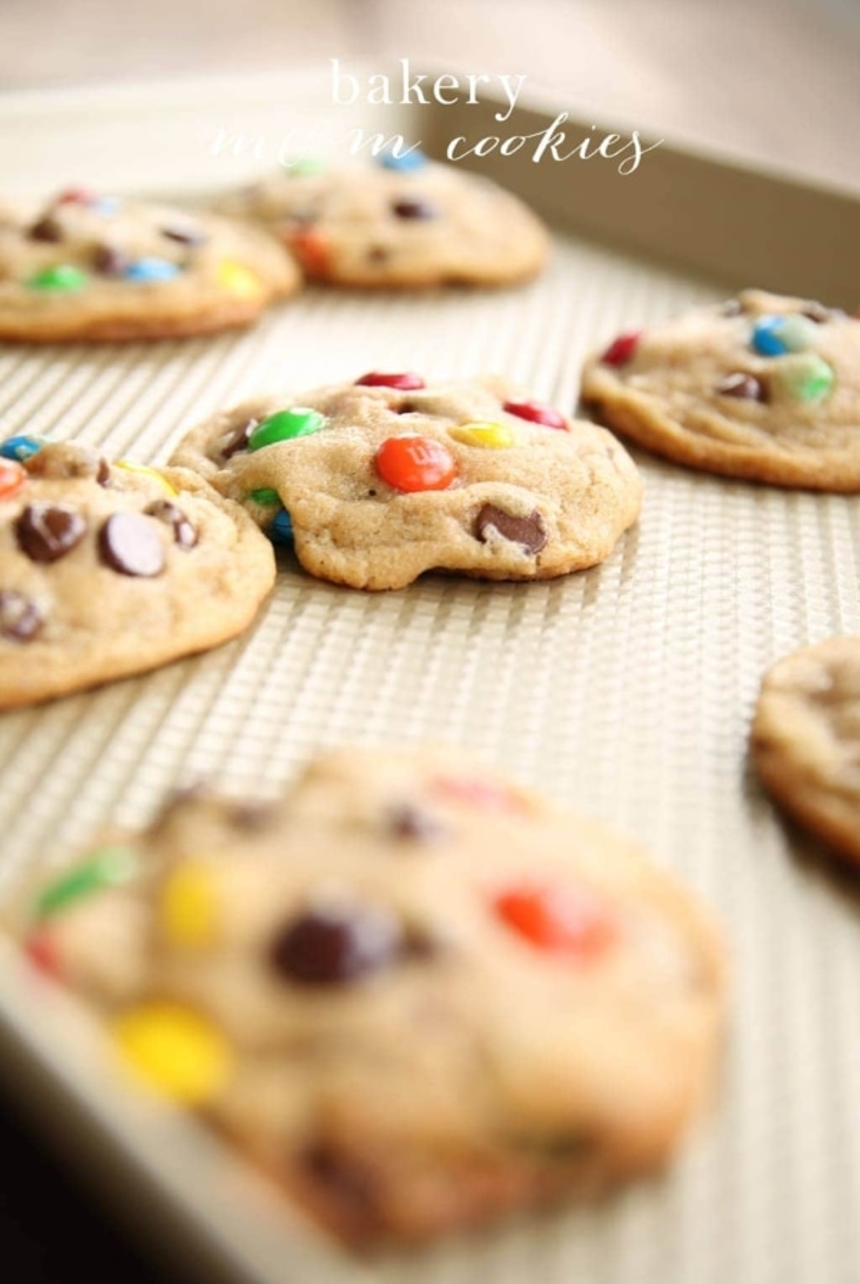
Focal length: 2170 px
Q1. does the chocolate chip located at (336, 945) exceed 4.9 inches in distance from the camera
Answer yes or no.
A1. Yes

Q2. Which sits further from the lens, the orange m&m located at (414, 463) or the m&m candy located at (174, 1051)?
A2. The orange m&m

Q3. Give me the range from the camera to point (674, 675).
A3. About 12.9 inches

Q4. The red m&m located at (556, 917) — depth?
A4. About 9.6 inches

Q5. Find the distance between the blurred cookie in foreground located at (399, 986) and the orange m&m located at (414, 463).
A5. About 5.2 inches

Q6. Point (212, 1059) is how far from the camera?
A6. About 9.0 inches

